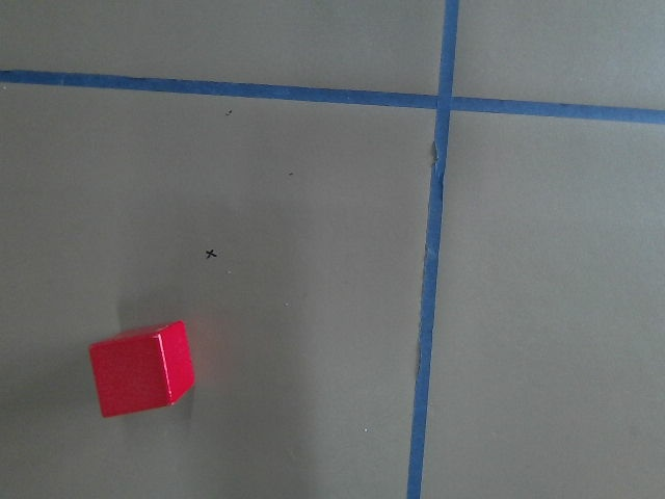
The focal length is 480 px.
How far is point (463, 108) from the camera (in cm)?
35.4
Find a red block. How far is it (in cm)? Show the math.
Pixel: (141, 366)
Edge pixels: (95, 378), (190, 359)
Apparent span = √((190 − 95)² + (378 − 359)²) = 97 px
True span ≈ 6.3 cm
Depth = focal length × true span / apparent span = 480 × 6.3 / 97 = 31.2 cm
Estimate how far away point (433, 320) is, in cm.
35.9
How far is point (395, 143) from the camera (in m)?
0.356
